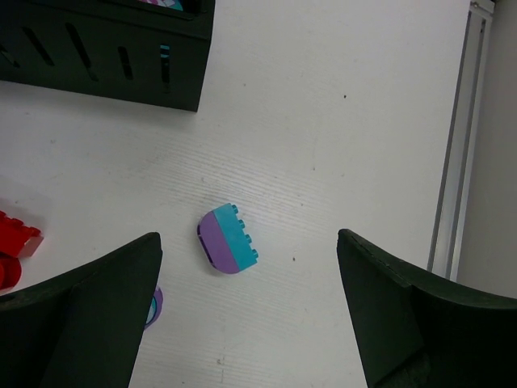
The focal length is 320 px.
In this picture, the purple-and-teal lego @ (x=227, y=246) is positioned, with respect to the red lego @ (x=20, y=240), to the right.
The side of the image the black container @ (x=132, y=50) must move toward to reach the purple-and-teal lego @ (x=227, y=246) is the right.
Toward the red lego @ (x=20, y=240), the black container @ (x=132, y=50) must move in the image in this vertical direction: down.
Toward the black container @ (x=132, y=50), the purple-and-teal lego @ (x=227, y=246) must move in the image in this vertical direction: up.
